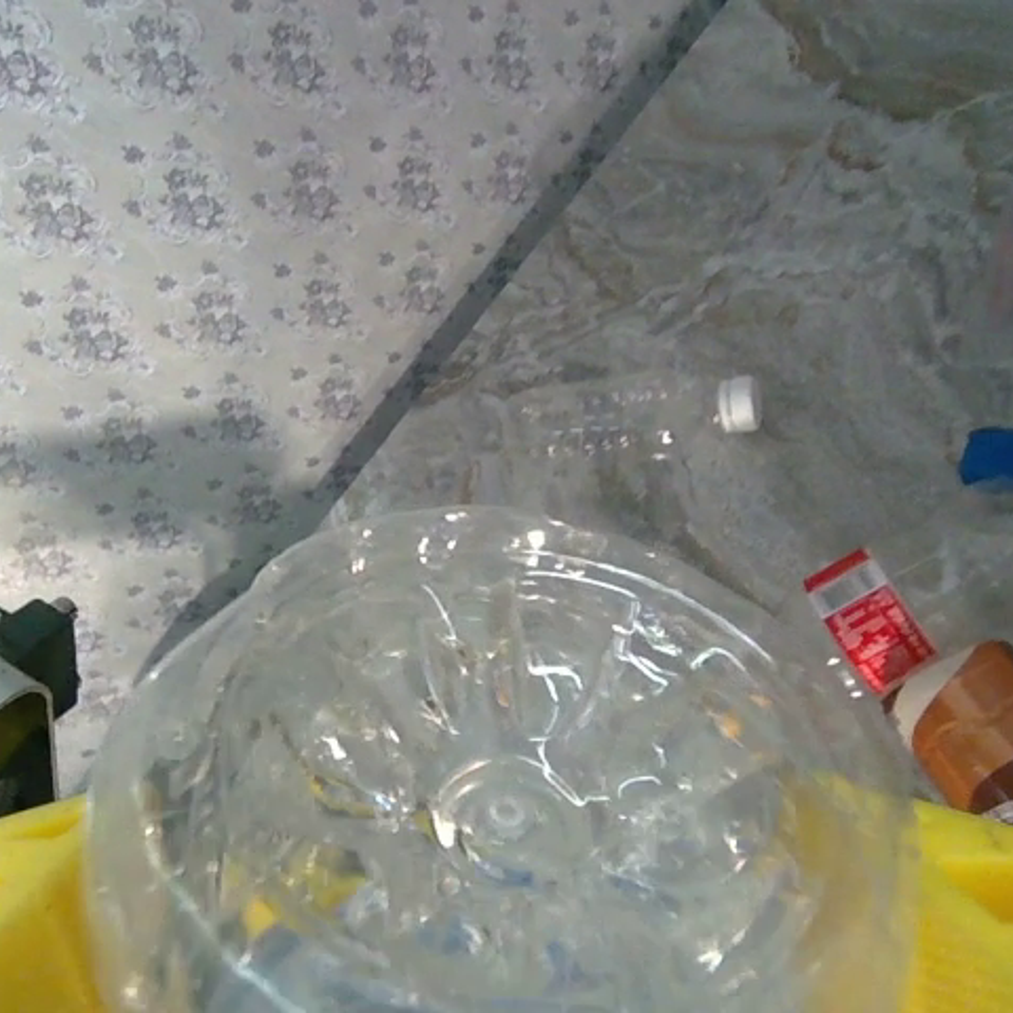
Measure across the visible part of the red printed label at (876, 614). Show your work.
Actual size: about 3.1 cm
Edge pixels: (838, 641), (899, 600)
Size in the image = sqrt((899 - 838)^2 + (641 - 600)^2) = 73 px
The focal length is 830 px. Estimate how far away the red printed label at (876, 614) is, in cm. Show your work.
Depth = focal length * actual size / size in the image = 830 * 3.1 / 73 = 35.2 cm
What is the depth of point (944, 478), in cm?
41.5
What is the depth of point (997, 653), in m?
0.325
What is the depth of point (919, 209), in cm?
47.7
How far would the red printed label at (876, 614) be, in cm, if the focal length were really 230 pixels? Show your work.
Depth = focal length * actual size / size in the image = 230 * 3.1 / 73 = 9.8 cm
